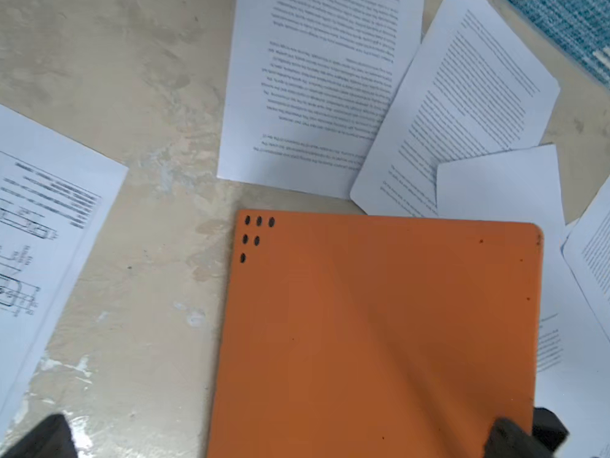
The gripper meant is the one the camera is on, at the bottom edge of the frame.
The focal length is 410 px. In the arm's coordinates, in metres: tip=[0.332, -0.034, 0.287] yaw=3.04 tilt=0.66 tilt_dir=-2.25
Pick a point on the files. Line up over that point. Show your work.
Files: at (318, 42)
Spot straight below the gripper: (159, 299)
Error right in the picture ≈ 0.144 m
Error up in the picture ≈ 0.230 m
Picture right, in the arm's axes = (cos(yaw), sin(yaw)) = (cos(3.04), sin(3.04)) = (-0.995, 0.101)
Picture up, in the arm's axes = (-sin(yaw), cos(yaw)) = (-0.101, -0.995)
Move = error right · picture right + error up · picture up = 0.144 · (-0.995, 0.101) + 0.230 · (-0.101, -0.995) = (-0.167, -0.214) m
Goal = tip + move = (0.332, -0.034) + (-0.167, -0.214) = (0.165, -0.248) m
Length of the move = √((-0.167)² + (-0.214)²) = 0.271 m
Lined up before moving (within 0.02 m)? 0.271 ≥ 0.02, so no
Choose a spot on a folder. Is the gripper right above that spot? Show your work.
Folder: at (370, 361)
Spot straight below the gripper: (159, 299)
Error right in the picture ≈ 0.099 m
Error up in the picture ≈ -0.019 m
Picture right, in the arm's axes = (cos(yaw), sin(yaw)) = (cos(3.04), sin(3.04)) = (-0.995, 0.101)
Picture up, in the arm's axes = (-sin(yaw), cos(yaw)) = (-0.101, -0.995)
Move = error right · picture right + error up · picture up = 0.099 · (-0.995, 0.101) + (-0.019) · (-0.101, -0.995) = (-0.097, 0.029) m
Goal = tip + move = (0.332, -0.034) + (-0.097, 0.029) = (0.235, -0.005) m
Length of the move = √((-0.097)² + 0.029²) = 0.101 m
Lined up (within 0.02 m)? 0.101 ≥ 0.02, so no
